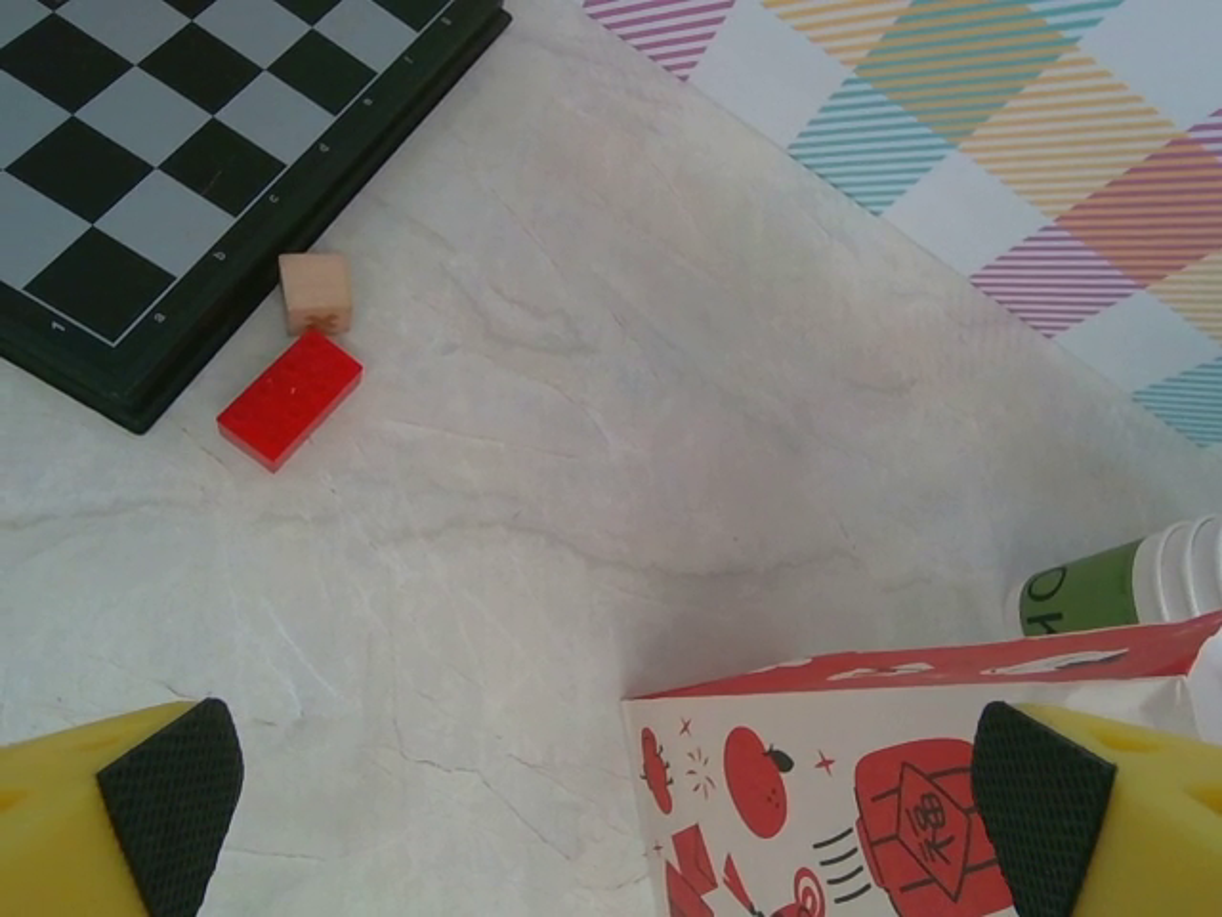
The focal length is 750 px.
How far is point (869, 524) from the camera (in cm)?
47.1
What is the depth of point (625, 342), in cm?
44.7
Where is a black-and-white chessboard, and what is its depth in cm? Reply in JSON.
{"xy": [174, 136], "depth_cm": 34.2}
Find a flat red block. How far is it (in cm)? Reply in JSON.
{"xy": [287, 400], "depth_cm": 34.5}
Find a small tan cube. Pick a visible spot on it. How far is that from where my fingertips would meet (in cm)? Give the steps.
Where the fingertips would meet: at (606, 744), depth ≈ 9.3 cm
Small tan cube: at (316, 293), depth ≈ 35.4 cm
Forward = object depth - fingertip depth = 35.4 - 9.3 = 26.1 cm
Right of the fingertips ≈ -13.5 cm
Down from the fingertips ≈ -11.5 cm
Straight-line distance = √(forward² + right² + down²) = √(26.1² + (-13.5)² + (-11.5)²) = 31.6 cm
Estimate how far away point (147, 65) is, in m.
0.348
